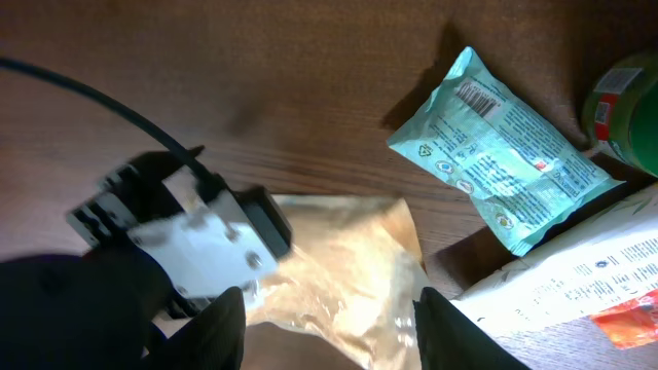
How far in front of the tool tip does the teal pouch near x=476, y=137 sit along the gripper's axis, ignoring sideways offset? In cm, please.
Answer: Approximately 12.9 centimetres.
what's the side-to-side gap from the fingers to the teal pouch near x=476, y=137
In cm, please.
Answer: Right by 9.3 centimetres.
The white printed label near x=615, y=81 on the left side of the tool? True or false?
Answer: False.
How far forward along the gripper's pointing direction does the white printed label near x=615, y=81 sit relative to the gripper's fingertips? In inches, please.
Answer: Approximately 4.7 inches.
